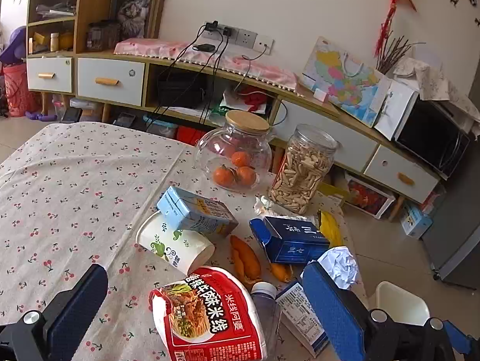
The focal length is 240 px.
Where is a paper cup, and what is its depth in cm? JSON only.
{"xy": [187, 250], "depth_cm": 29.0}
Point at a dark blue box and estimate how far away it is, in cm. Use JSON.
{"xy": [288, 241], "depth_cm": 32.0}
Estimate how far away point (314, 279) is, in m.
0.10
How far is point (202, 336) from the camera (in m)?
0.19
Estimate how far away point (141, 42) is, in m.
0.92
